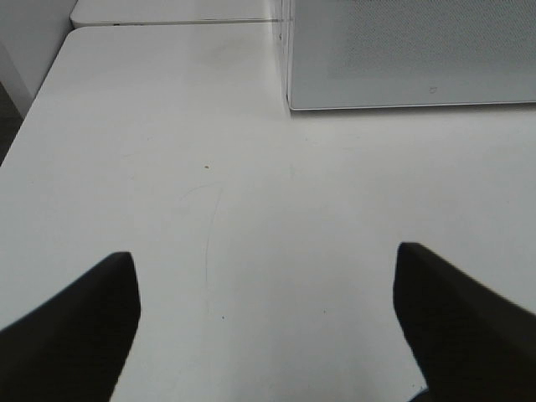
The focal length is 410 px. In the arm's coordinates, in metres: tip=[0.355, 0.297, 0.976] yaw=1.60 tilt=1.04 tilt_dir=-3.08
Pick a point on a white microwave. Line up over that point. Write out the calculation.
White microwave: pixel (354, 54)
Spot straight below the gripper: below the image
Error right in the image ~ 0.095 m
Error up in the image ~ 0.354 m
Image right, in the arm's axes = (cos(yaw), sin(yaw)) = (cos(1.60), sin(1.60)) = (-0.029, 1.000)
Image up, in the arm's axes = (-sin(yaw), cos(yaw)) = (-1.000, -0.029)
Move = error right * image right + error up * image up = 0.095 * (-0.029, 1.000) + 0.354 * (-1.000, -0.029) = (-0.357, 0.085) m
New position = tip + move = (0.355, 0.297) + (-0.357, 0.085) = (-0.002, 0.382) m
Distance to move = sqrt((-0.357)**2 + 0.085**2) = 0.367 m
Lined up to begin with (within 0.02 m)? 0.367 >= 0.02, so no
